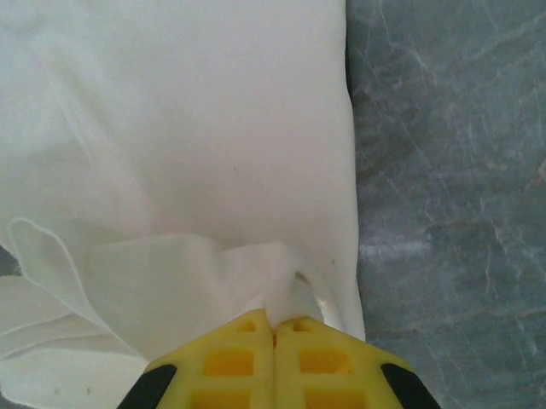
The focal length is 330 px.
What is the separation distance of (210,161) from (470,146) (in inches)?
4.18

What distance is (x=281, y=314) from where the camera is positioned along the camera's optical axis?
0.084m

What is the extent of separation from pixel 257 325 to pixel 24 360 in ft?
0.517

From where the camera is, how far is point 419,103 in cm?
12.6

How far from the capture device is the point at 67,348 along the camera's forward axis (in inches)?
6.57

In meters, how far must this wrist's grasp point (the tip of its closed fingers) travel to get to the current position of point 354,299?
0.076

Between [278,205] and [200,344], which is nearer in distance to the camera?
[200,344]

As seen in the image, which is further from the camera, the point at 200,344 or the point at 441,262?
the point at 441,262

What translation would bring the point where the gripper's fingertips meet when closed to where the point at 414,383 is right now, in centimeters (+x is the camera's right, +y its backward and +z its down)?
(2.4, 3.5, -0.3)

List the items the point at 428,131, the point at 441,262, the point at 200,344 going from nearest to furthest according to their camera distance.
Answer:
the point at 200,344 < the point at 428,131 < the point at 441,262

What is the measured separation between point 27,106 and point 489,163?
202 millimetres

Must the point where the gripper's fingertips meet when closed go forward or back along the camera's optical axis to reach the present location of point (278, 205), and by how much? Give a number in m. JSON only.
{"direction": "forward", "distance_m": 0.056}

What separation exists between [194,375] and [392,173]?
110mm

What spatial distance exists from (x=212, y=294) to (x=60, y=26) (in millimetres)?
127

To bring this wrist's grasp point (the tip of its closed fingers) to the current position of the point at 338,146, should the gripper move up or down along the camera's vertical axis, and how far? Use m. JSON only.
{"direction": "up", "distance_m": 0.057}

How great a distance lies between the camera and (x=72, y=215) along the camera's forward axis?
17.5 centimetres

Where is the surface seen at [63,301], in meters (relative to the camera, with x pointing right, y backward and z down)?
(-0.106, -0.165, 0.050)

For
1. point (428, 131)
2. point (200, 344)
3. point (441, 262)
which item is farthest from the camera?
point (441, 262)

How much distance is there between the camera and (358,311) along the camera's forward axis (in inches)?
6.46

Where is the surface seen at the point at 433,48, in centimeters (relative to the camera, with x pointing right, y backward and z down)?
(5.6, -11.7, -5.4)

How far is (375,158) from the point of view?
13.8 centimetres

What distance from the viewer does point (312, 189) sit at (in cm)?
14.2

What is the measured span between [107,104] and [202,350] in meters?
0.121

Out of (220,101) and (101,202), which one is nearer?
(220,101)

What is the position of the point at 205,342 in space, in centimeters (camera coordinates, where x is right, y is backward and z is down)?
(-1.6, -7.2, 3.1)

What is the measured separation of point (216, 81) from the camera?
13.4 centimetres

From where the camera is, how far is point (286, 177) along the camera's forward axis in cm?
14.3
